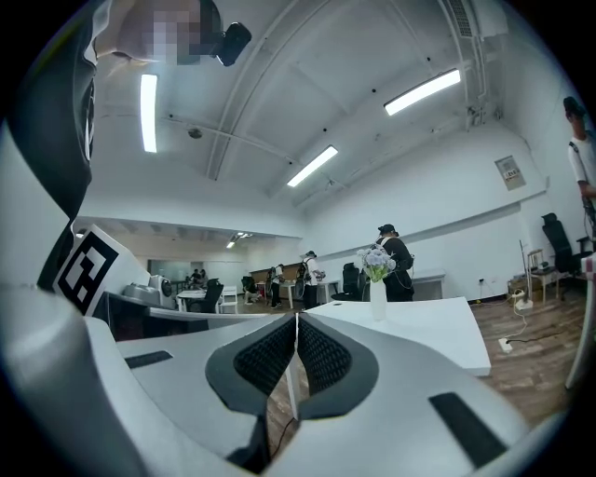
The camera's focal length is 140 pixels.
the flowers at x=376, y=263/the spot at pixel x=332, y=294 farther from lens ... the spot at pixel x=332, y=294
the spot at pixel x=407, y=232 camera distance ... 2.33 m
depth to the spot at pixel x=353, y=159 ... 2.72 m
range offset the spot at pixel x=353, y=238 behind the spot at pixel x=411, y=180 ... 1.08 m
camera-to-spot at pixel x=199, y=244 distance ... 5.45 m
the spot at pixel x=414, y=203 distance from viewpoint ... 2.20 m
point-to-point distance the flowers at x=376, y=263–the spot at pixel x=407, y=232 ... 2.55 m
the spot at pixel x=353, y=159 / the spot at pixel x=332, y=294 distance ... 3.20 m
